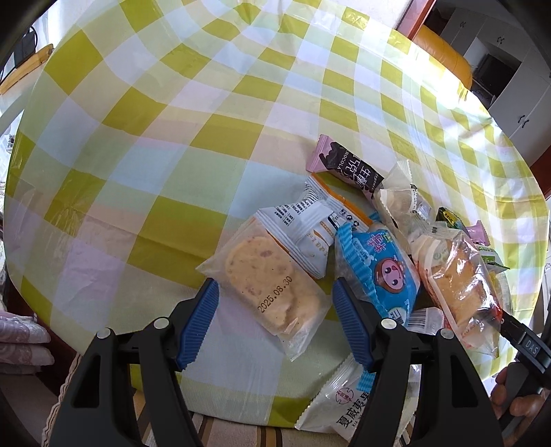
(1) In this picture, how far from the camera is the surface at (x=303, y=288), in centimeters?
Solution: 11.9 cm
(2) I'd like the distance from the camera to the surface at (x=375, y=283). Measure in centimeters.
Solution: 10.3 cm
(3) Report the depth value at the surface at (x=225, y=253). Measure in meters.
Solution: 0.124 m
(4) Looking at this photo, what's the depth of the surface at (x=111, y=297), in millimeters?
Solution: 102 mm
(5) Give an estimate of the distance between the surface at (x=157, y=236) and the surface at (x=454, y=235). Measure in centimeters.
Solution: 19.9 cm
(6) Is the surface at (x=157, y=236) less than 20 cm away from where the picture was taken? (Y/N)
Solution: Y
